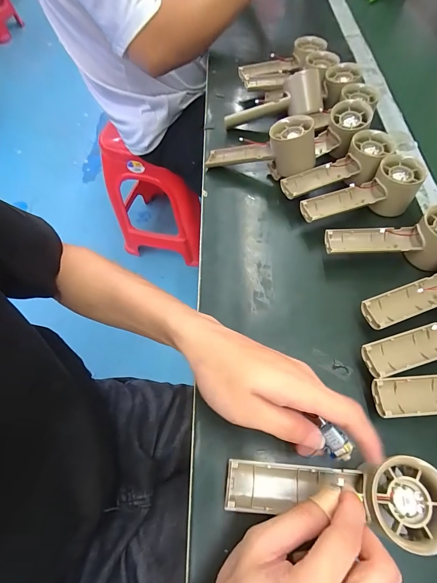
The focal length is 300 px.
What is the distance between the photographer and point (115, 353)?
1.766ft

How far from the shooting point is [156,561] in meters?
0.32

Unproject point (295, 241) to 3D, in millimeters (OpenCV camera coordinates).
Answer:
(104, -64, 386)

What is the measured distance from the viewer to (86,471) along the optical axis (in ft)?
1.01

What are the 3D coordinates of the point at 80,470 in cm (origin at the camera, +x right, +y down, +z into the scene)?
(-13.9, 18.4, 30.3)

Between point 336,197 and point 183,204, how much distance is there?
758 mm

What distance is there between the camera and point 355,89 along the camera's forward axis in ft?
1.54

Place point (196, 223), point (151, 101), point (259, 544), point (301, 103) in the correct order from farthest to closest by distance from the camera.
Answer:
point (196, 223) → point (151, 101) → point (301, 103) → point (259, 544)

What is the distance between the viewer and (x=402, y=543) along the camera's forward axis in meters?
0.17

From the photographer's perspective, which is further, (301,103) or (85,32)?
(85,32)

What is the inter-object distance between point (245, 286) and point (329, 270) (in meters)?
0.11

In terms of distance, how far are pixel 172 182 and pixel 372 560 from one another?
40.47 inches

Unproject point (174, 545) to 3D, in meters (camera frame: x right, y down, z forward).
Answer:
(-0.050, 0.302, 0.334)

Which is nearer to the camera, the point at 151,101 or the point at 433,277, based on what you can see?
the point at 433,277

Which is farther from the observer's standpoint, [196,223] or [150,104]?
[196,223]

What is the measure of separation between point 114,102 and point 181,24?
257mm

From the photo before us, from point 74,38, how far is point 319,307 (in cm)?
81.8

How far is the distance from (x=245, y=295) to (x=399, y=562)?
27.1 centimetres

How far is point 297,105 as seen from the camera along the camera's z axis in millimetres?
485

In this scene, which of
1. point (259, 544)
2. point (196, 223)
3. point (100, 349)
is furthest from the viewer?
point (196, 223)

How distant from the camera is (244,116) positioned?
0.49 meters

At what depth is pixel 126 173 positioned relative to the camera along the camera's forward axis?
1.07 meters

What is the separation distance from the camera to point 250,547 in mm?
167
